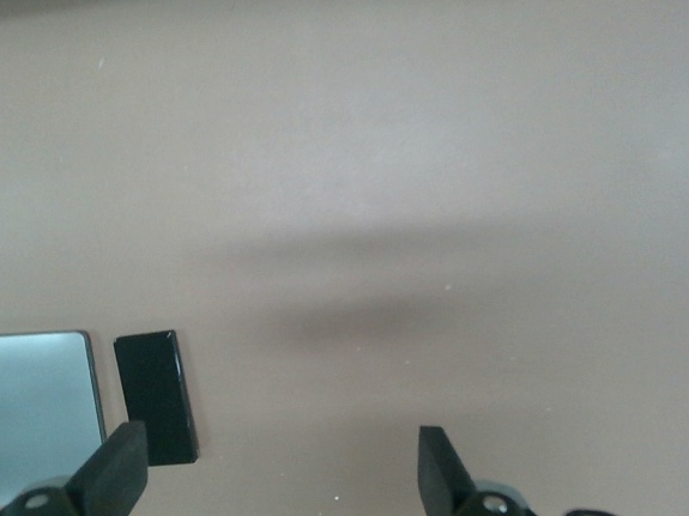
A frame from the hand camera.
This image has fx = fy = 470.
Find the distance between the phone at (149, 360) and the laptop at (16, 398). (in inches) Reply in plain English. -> The real-world distance between the phone at (149, 360) and the laptop at (16, 398) is approximately 6.7 inches.
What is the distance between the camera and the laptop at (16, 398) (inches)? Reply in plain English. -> The camera is separated from the laptop at (16, 398) by 21.1 inches.
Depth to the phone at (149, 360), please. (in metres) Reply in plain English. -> Along the camera's viewing axis, the phone at (149, 360) is 0.521 metres out.
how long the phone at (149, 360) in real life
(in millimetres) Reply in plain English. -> Measured end to end, the phone at (149, 360) is approximately 158 millimetres.
